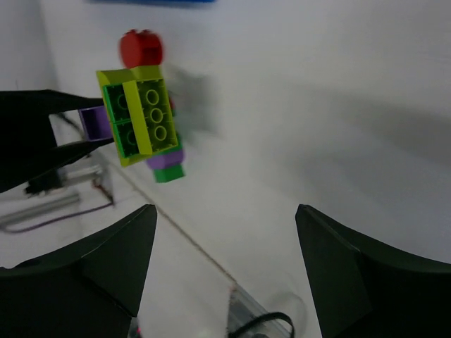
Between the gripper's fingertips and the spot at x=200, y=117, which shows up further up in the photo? In the photo, the spot at x=200, y=117 appears further up.
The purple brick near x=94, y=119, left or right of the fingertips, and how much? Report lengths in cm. Probably 13.1 cm left.
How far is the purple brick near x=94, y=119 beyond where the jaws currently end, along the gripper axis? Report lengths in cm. Estimated 13.9 cm.
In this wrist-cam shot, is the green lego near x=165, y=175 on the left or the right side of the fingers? Left.
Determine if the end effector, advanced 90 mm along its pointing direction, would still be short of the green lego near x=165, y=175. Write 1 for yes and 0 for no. 1
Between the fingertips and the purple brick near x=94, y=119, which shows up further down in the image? The fingertips are further down in the image.
